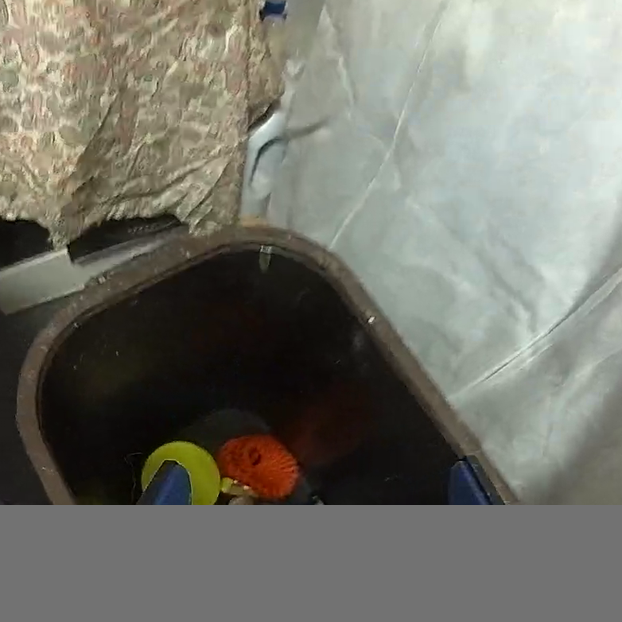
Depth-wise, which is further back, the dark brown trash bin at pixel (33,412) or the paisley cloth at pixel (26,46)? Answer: The paisley cloth
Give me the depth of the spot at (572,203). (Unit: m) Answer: About 0.237 meters
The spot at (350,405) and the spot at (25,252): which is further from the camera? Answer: The spot at (25,252)
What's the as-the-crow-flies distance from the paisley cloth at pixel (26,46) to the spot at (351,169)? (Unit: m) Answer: About 0.353 meters
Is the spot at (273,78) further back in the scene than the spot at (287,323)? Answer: Yep
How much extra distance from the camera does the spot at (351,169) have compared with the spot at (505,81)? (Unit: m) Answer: About 0.122 meters
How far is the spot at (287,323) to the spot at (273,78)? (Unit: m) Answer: About 0.420 meters
